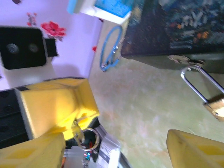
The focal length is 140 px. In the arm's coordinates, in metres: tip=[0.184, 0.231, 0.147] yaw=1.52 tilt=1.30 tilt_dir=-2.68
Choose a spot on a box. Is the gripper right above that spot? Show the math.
Box: at (182, 31)
Going straight down, the gripper lands at: (115, 137)
Gap right in the image ≈ 0.046 m
Gap up in the image ≈ 0.088 m
Image right, in the arm's axes = (cos(yaw), sin(yaw)) = (cos(1.52), sin(1.52)) = (0.051, 0.999)
Image up, in the arm's axes = (-sin(yaw), cos(yaw)) = (-0.999, 0.051)
Move = gap right × image right + gap up × image up = 0.046 × (0.051, 0.999) + 0.088 × (-0.999, 0.051) = (-0.086, 0.050) m
New position = tip + move = (0.184, 0.231) + (-0.086, 0.050) = (0.098, 0.281) m
Length of the move = √((-0.086)² + 0.050²) = 0.099 m
Lined up (within 0.02 m)? 0.099 ≥ 0.02, so no
